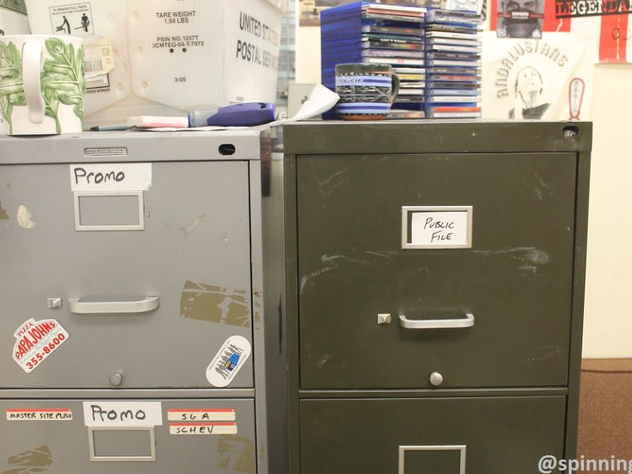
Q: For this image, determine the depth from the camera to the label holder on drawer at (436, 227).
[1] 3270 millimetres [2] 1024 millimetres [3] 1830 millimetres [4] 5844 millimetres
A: 2
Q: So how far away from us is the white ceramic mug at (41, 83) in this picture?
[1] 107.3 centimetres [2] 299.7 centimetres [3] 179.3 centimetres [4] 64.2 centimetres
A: 1
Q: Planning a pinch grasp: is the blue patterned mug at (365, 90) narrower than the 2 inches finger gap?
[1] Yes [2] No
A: 2
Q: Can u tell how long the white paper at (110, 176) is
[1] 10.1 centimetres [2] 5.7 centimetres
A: 1
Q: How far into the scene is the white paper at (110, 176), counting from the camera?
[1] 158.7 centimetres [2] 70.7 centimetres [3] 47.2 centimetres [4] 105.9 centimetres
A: 4
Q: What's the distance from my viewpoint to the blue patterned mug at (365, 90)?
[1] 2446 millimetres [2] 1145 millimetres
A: 2
